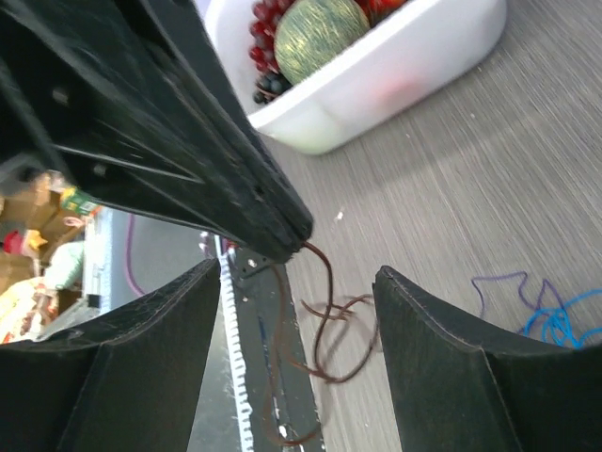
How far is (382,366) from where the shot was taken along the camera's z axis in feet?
1.265

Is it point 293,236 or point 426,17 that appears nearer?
point 293,236

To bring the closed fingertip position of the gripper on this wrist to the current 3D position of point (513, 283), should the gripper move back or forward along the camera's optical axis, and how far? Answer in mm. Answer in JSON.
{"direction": "forward", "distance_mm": 182}

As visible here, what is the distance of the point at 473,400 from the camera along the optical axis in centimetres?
6.4

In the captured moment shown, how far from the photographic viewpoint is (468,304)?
350 mm

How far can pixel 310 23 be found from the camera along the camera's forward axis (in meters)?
0.411

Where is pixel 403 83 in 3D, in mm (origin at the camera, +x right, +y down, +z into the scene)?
(107, -150, 386)

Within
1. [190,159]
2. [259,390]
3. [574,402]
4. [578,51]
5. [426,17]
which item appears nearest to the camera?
[574,402]

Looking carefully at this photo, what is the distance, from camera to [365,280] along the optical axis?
0.424 meters

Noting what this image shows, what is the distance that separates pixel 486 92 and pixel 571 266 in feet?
0.647

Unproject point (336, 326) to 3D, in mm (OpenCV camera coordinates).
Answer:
(40, 118, 432)

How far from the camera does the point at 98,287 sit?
820mm

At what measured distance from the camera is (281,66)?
0.460 m

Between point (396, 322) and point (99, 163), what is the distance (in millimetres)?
114

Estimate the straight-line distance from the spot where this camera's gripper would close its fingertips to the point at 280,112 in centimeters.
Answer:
25.4

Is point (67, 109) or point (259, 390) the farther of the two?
point (259, 390)

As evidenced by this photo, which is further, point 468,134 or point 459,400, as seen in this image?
point 468,134

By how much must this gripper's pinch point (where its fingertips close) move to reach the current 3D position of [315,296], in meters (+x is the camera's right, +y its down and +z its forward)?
(0.019, 0.070, 0.311)

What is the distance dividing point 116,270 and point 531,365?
86.1 centimetres

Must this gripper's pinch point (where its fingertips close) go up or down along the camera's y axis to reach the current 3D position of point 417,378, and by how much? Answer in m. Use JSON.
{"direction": "down", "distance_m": 0.022}

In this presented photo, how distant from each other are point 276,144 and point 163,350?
512 millimetres

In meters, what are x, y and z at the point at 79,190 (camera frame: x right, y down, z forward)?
(-0.078, -0.012, 0.127)

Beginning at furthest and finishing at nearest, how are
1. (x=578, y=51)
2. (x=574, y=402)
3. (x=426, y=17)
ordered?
(x=578, y=51) → (x=426, y=17) → (x=574, y=402)

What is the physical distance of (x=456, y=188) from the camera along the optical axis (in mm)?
385

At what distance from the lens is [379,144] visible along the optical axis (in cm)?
45.9

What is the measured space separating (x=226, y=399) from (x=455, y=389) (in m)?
0.495
